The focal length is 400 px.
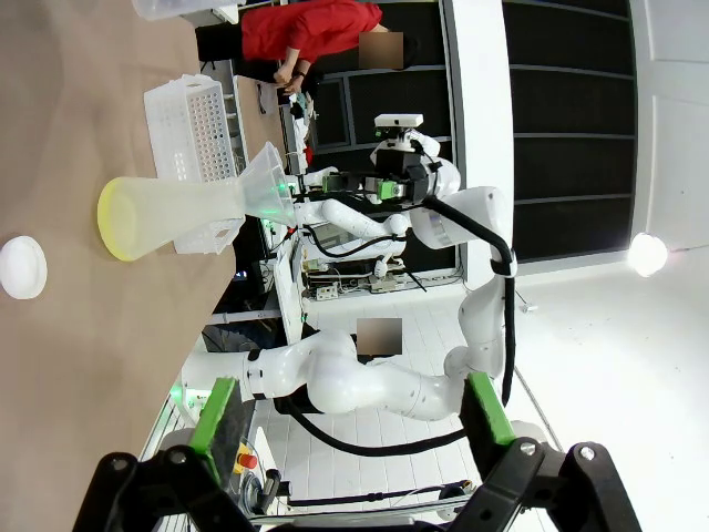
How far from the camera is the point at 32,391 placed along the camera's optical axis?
0.252 metres

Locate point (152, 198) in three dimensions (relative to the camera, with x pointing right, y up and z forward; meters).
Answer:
(-0.225, 0.083, 0.407)

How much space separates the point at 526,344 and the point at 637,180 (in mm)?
3318

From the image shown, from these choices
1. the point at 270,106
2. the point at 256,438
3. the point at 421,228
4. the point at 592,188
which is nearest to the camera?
the point at 421,228

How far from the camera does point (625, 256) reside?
5121 millimetres

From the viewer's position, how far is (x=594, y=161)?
458.0 cm

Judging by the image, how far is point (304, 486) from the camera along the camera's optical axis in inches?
102.87

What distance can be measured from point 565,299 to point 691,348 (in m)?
1.715

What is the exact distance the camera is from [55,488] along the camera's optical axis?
0.802ft

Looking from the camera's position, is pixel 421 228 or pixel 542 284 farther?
pixel 542 284

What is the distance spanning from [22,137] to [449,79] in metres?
4.830

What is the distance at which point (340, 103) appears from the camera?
4387mm

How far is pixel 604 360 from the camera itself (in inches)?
130.80

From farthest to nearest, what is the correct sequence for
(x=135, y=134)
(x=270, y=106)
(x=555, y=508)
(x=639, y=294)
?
(x=639, y=294), (x=270, y=106), (x=135, y=134), (x=555, y=508)

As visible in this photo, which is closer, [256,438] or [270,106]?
[256,438]

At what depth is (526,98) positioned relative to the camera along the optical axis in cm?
419.9

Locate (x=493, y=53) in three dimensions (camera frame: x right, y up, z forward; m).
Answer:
(1.606, 2.497, 3.914)

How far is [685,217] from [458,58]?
11.558ft

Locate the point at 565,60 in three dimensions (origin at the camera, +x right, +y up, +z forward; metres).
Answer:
(2.646, 2.639, 4.005)

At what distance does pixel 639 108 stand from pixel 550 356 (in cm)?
384.4

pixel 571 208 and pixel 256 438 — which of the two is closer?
pixel 256 438

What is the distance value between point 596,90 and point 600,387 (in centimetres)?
371.3

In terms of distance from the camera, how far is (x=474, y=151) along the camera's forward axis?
4.400m
